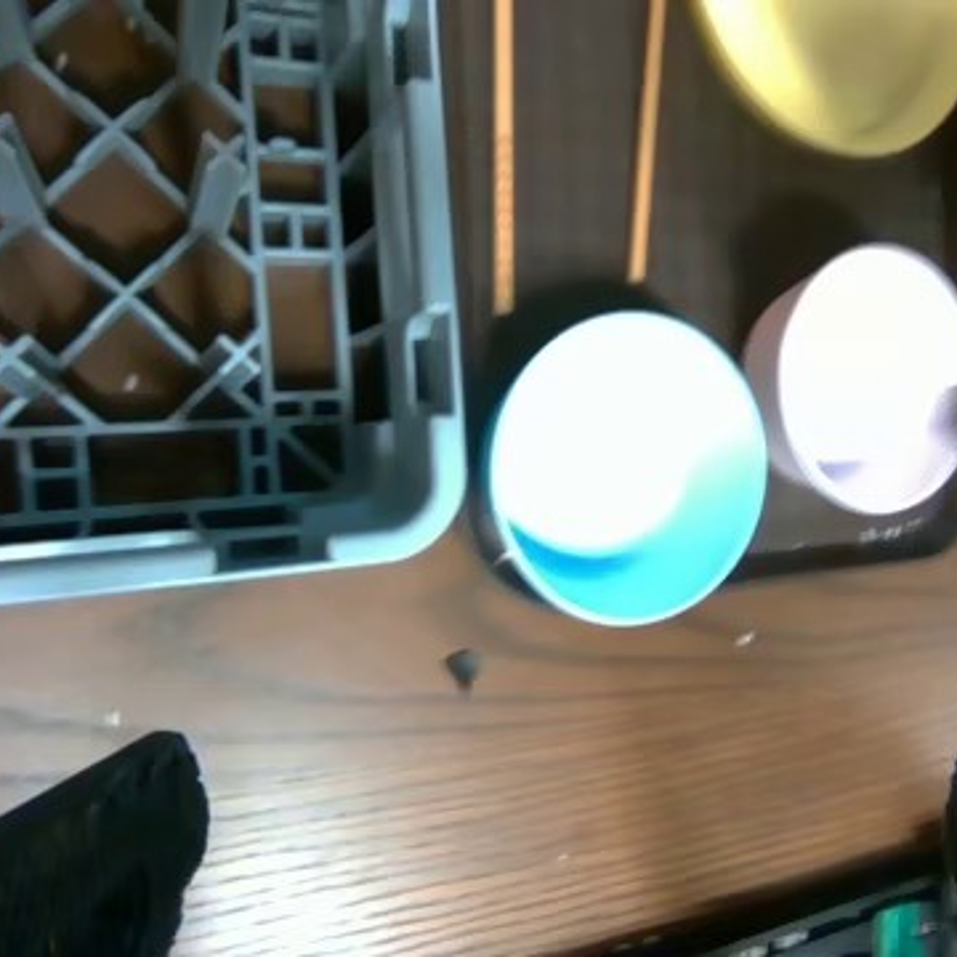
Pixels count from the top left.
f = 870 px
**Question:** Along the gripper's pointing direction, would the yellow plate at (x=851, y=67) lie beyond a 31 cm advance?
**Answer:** Yep.

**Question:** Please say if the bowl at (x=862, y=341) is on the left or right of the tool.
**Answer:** right

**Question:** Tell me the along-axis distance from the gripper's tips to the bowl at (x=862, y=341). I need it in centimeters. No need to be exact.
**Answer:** 33

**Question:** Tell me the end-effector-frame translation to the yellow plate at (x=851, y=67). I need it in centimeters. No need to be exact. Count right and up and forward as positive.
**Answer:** 14, 7, 41

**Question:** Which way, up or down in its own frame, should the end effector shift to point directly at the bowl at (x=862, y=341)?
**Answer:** down

